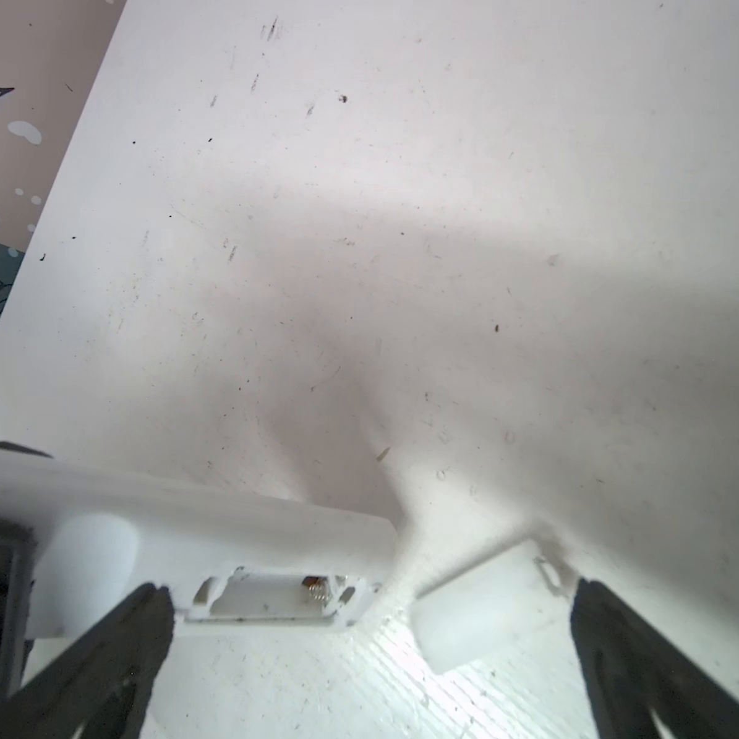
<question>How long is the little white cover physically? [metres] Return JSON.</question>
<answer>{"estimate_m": 0.063}</answer>
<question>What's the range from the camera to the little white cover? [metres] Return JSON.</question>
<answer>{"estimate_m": 0.160}</answer>
